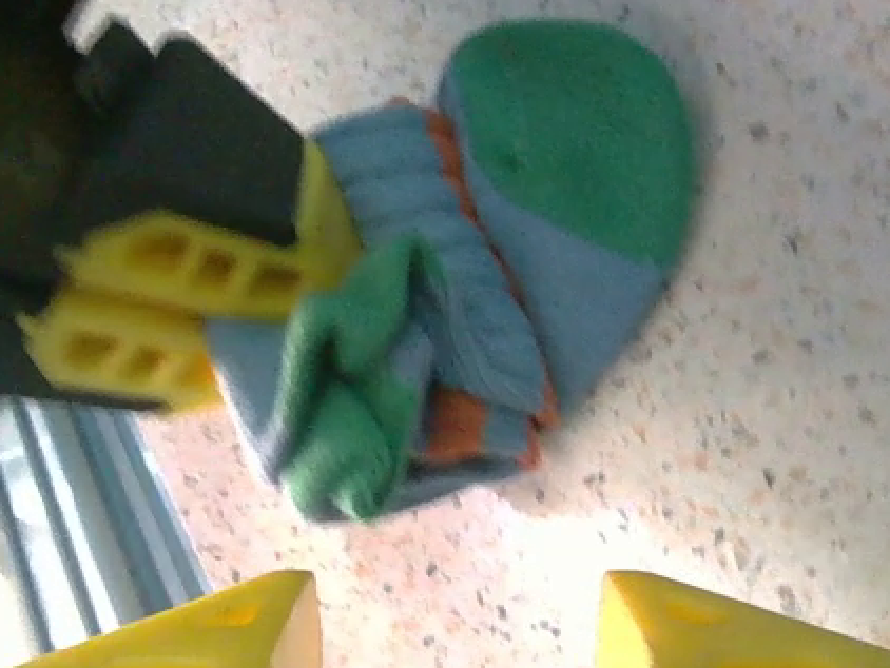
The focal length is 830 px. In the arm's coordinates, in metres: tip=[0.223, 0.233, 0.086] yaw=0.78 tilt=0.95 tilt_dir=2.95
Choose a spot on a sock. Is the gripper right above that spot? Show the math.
Sock: at (507, 247)
Going straight down, the gripper lands at: (717, 584)
Gap right in the image ~ -0.031 m
Gap up in the image ~ 0.067 m
Image right, in the arm's axes = (cos(yaw), sin(yaw)) = (cos(0.78), sin(0.78)) = (0.711, 0.703)
Image up, in the arm's axes = (-sin(yaw), cos(yaw)) = (-0.703, 0.711)
Move = gap right * image right + gap up * image up = -0.031 * (0.711, 0.703) + 0.067 * (-0.703, 0.711) = (-0.069, 0.026) m
New position = tip + move = (0.223, 0.233) + (-0.069, 0.026) = (0.154, 0.259) m
Distance to move = sqrt((-0.069)**2 + 0.026**2) = 0.074 m
Lined up (within 0.02 m)? 0.074 >= 0.02, so no
